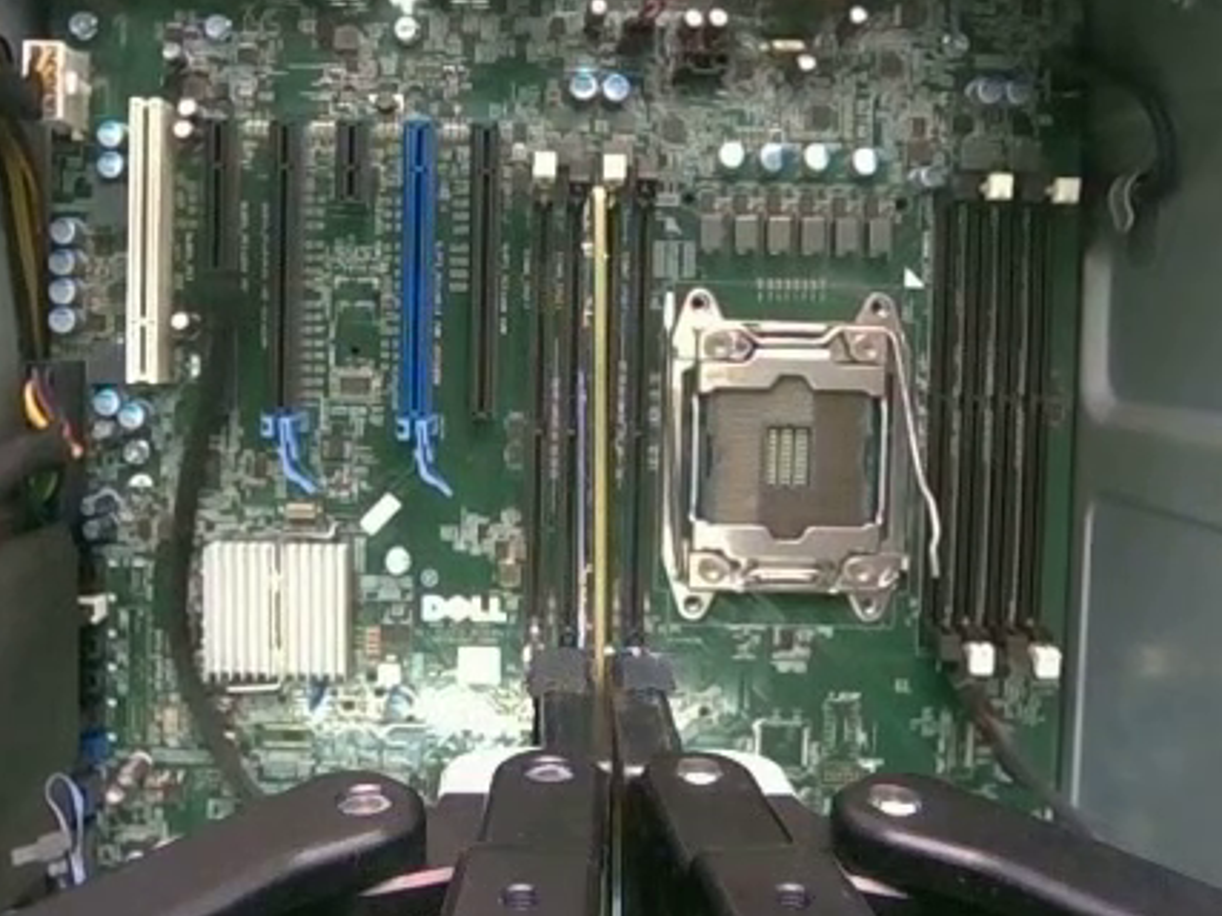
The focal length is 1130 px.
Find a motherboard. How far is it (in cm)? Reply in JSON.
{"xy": [659, 330], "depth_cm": 35.0}
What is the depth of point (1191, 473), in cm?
29.6
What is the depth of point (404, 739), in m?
0.355
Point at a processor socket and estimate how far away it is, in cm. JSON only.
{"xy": [779, 430], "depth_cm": 35.0}
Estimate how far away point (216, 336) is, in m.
0.346
